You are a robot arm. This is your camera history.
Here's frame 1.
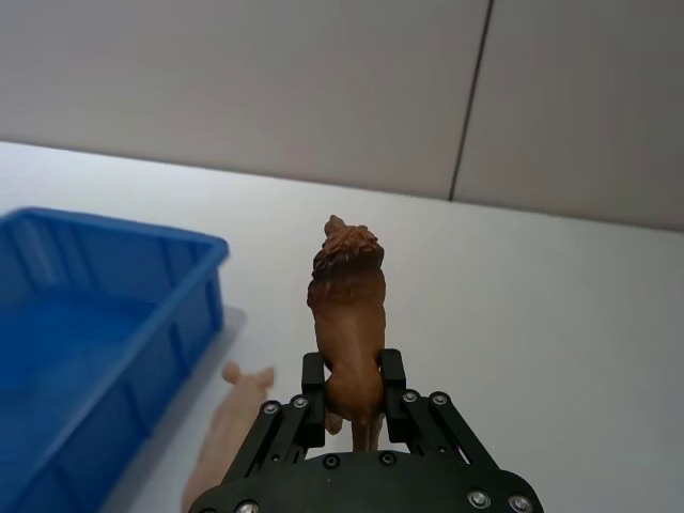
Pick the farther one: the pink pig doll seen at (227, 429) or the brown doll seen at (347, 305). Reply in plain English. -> As for the pink pig doll seen at (227, 429) and the brown doll seen at (347, 305), the farther away is the pink pig doll.
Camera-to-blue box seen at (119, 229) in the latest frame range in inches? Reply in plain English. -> The blue box seen at (119, 229) in the latest frame is at a depth of 12.3 inches.
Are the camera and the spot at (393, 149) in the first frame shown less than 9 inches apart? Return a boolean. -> False
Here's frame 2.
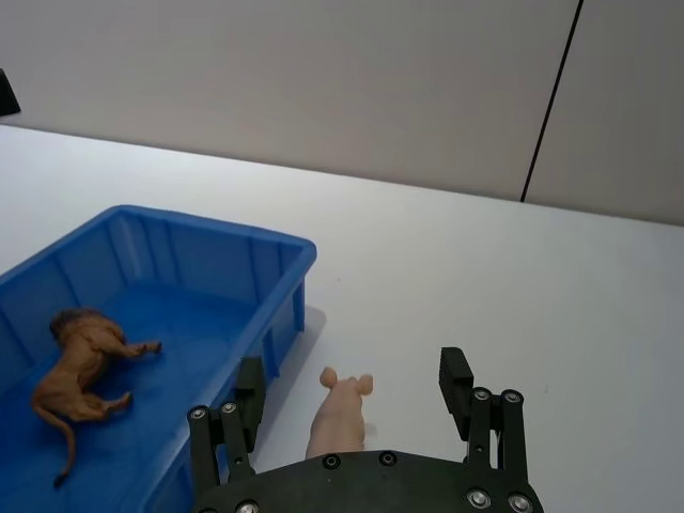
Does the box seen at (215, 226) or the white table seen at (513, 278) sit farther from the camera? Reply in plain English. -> Between the box seen at (215, 226) and the white table seen at (513, 278), the greater distance from the camera belongs to the white table.
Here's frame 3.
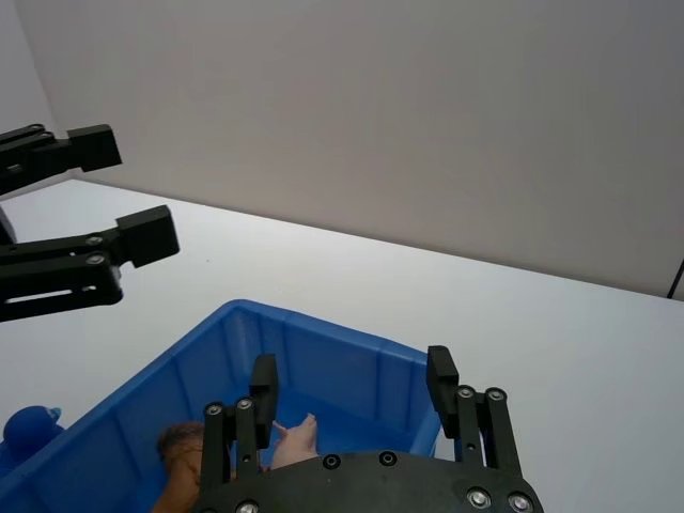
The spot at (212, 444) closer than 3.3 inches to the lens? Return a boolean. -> False
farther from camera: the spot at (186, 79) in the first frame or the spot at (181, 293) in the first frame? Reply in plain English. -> When the spot at (186, 79) in the first frame and the spot at (181, 293) in the first frame are compared by camera distance, the farther is the spot at (186, 79) in the first frame.
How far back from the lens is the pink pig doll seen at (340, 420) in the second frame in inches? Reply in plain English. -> The photo places the pink pig doll seen at (340, 420) in the second frame at a depth of 8.5 inches.
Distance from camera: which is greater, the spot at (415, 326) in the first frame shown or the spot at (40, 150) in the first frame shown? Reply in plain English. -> Between the spot at (415, 326) in the first frame shown and the spot at (40, 150) in the first frame shown, the more distant from the lens is the spot at (40, 150) in the first frame shown.
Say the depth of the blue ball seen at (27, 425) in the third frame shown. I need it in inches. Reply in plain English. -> The range from the camera to the blue ball seen at (27, 425) in the third frame shown is 10.7 inches.
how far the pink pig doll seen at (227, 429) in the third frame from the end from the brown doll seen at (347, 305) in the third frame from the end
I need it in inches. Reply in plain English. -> Measured point to point, the pink pig doll seen at (227, 429) in the third frame from the end and the brown doll seen at (347, 305) in the third frame from the end are 3.8 inches apart.
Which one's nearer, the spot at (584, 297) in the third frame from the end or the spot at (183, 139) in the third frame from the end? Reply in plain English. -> The nearer to the camera, of the spot at (584, 297) in the third frame from the end and the spot at (183, 139) in the third frame from the end, is the spot at (584, 297) in the third frame from the end.
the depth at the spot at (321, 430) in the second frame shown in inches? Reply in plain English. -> The spot at (321, 430) in the second frame shown is at a depth of 8.4 inches.
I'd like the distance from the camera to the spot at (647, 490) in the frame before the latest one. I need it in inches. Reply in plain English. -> The camera sees the spot at (647, 490) in the frame before the latest one at a depth of 9.3 inches.
